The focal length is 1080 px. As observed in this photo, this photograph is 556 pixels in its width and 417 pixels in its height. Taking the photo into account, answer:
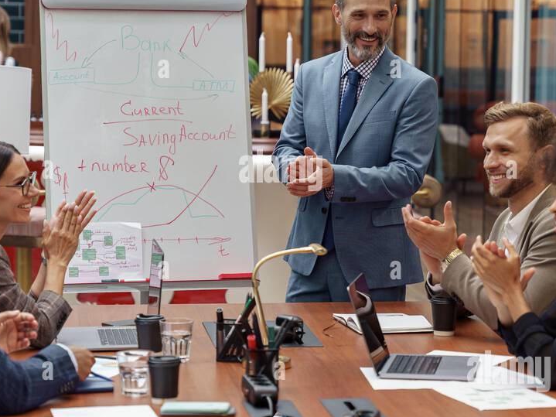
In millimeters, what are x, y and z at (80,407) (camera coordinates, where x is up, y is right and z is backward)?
(-418, -414, -2279)

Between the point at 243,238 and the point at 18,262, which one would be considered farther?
the point at 18,262

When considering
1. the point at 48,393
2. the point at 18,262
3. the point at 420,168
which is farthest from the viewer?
the point at 18,262

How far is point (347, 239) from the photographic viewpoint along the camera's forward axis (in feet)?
11.7

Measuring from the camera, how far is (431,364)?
104 inches

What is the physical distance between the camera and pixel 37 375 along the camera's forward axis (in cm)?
226

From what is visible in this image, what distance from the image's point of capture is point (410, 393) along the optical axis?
2424 mm

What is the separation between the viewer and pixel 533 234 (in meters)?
2.96

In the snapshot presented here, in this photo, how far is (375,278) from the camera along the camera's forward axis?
3.60 meters

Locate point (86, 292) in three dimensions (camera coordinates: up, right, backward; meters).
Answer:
(-0.29, -0.66, -3.73)

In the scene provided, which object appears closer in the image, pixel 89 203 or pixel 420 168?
pixel 89 203

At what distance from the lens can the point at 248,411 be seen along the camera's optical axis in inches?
88.8

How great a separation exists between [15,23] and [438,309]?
9169 millimetres

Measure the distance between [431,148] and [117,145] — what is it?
1.08m

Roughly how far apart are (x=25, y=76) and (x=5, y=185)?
1574mm

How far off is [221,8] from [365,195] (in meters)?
0.93

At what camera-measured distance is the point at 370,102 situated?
12.0ft

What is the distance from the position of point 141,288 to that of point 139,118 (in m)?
0.60

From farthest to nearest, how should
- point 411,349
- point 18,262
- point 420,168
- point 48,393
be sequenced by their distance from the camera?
point 18,262
point 420,168
point 411,349
point 48,393

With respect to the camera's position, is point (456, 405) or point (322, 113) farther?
point (322, 113)

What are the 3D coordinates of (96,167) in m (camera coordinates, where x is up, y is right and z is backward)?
(0.14, -0.62, -3.72)

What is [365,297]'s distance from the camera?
2.64 meters

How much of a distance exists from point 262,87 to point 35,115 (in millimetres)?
4102
